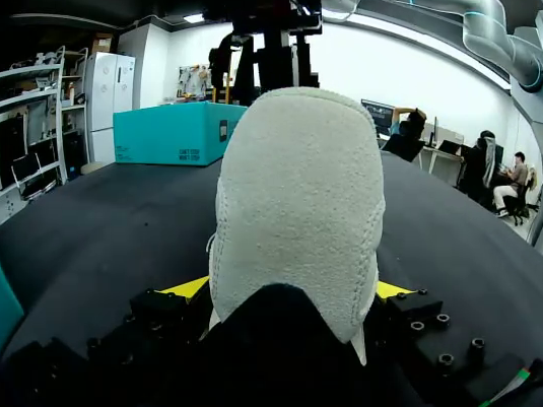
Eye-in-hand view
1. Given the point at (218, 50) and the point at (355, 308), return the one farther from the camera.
Farther: the point at (218, 50)
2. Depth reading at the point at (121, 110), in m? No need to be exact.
That's 2.3m.
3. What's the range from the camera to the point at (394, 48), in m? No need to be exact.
It's 2.2m away.
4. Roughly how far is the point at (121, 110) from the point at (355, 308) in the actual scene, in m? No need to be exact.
Roughly 3.5m.
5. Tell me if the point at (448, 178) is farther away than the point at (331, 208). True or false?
True
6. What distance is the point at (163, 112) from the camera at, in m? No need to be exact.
The depth is 0.4m.
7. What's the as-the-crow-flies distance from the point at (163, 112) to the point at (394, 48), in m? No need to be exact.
Roughly 3.5m in a straight line.
